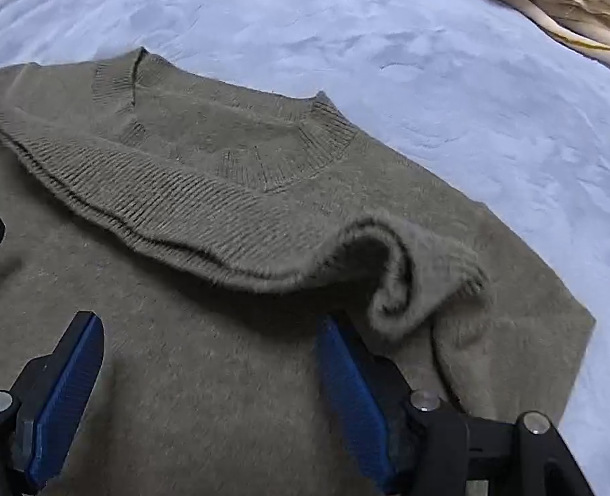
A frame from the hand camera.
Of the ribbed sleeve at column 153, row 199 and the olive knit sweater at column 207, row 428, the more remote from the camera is the ribbed sleeve.
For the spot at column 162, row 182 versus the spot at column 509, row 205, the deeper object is the spot at column 509, row 205.
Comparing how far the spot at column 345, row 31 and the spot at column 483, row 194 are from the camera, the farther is the spot at column 345, row 31.
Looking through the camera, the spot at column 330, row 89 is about 24.0 cm away.
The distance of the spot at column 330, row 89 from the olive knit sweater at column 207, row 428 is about 19.7 cm.
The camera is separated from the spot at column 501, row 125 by 22.6 cm.
